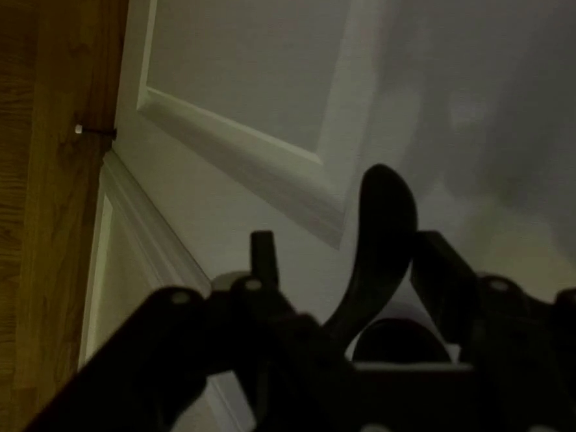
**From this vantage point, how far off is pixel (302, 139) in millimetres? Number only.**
330

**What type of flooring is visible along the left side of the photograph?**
Brown wooden flooring

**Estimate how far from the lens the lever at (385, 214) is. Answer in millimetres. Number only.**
164

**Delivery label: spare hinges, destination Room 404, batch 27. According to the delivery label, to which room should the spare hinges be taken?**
Room 404

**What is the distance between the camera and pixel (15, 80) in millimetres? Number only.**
917

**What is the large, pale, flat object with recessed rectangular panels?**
It is a white panelled door.

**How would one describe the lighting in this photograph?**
The scene is dimly lit, leaving the foreground mostly in dark silhouette.

